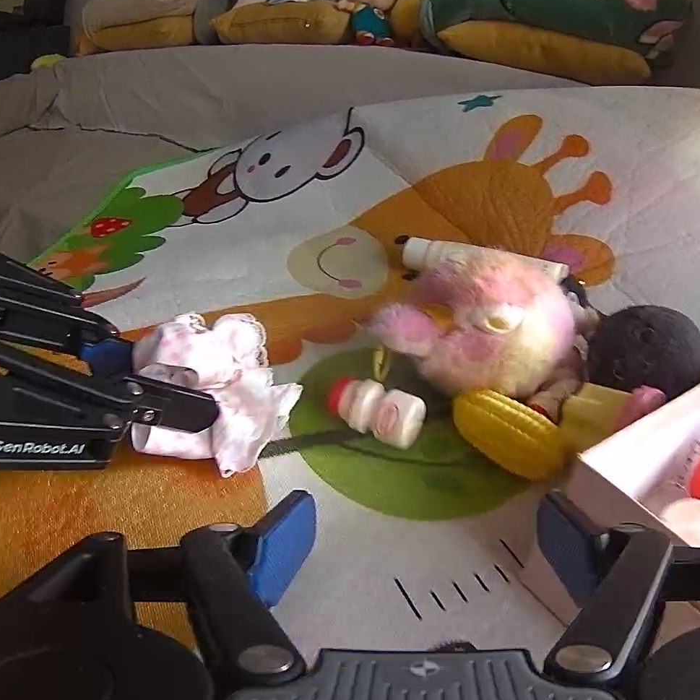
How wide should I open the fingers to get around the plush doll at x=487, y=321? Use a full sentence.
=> A gripper closing on the plush doll at x=487, y=321 needs an opening of about 83 mm.
